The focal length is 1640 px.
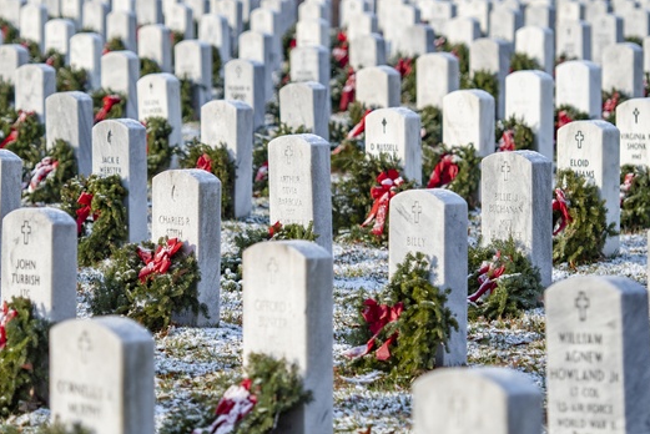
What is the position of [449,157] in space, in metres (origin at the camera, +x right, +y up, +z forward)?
(1.11, 0.53, 14.65)

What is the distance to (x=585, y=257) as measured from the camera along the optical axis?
42.8ft

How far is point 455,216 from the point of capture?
32.4 feet

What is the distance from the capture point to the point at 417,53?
2310 centimetres

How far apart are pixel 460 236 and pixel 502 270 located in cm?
165

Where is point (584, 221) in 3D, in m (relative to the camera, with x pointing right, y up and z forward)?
(2.04, -0.03, 12.98)

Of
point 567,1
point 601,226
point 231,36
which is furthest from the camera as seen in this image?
point 567,1

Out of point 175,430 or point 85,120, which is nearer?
point 175,430

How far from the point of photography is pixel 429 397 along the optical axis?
6.18m

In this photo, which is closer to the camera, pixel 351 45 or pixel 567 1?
pixel 351 45

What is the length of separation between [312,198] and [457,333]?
2739 millimetres

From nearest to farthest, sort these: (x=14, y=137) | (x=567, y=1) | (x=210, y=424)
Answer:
(x=210, y=424)
(x=14, y=137)
(x=567, y=1)

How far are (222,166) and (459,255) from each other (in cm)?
502

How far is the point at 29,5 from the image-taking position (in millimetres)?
26181

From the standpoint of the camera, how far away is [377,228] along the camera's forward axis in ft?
44.3

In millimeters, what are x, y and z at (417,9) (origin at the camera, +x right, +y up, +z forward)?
(1520, 3425, 27109)

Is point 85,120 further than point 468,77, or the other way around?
point 468,77

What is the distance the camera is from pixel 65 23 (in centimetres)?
2280

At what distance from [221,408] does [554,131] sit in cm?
933

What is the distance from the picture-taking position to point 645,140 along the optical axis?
14492 millimetres

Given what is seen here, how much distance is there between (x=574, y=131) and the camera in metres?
13.5

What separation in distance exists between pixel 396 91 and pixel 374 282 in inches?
262

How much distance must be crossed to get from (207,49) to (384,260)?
770 centimetres
